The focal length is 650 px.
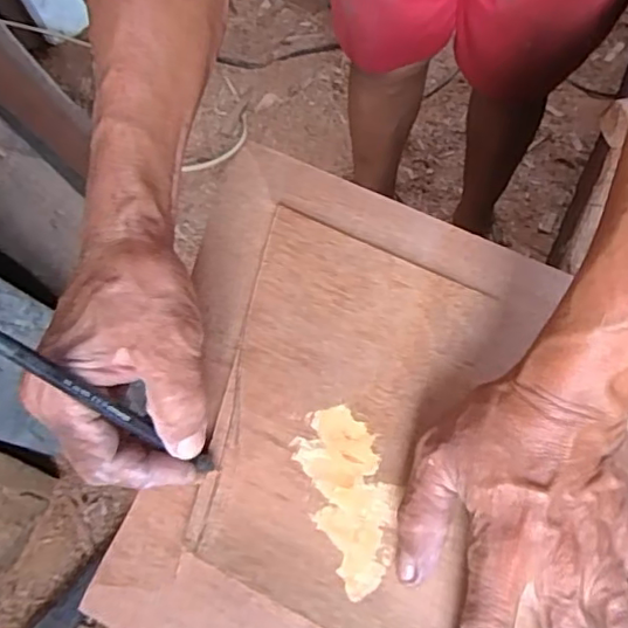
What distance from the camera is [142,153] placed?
13.63 inches

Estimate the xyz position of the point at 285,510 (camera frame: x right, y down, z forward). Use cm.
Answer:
(-1.2, 9.6, 35.7)

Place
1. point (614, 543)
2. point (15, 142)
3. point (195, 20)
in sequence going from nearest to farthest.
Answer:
point (614, 543)
point (195, 20)
point (15, 142)

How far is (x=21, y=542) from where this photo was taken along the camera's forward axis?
932mm

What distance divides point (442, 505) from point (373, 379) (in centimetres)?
7.9

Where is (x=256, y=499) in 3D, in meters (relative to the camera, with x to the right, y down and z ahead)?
(-0.027, 0.091, 0.359)

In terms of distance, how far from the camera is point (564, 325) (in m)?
0.310

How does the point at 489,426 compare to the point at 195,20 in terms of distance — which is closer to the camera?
the point at 489,426

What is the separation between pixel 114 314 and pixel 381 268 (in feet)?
0.538

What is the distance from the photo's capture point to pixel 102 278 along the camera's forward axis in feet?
1.044

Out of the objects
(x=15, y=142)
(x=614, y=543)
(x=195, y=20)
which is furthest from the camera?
(x=15, y=142)

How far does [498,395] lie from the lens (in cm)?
33.4

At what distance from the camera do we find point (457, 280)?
40.1cm

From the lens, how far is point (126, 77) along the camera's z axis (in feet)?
1.144

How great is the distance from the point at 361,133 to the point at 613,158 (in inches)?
19.90

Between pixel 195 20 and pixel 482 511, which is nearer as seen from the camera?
pixel 482 511

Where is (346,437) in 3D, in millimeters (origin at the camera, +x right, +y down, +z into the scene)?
(20, 63, 369)

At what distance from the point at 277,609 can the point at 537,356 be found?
17.5 centimetres

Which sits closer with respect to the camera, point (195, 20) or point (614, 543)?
point (614, 543)

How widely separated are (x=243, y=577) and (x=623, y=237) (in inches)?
9.54

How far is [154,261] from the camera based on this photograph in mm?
325

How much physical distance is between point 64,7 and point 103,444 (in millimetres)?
1293

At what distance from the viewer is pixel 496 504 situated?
32.1 centimetres
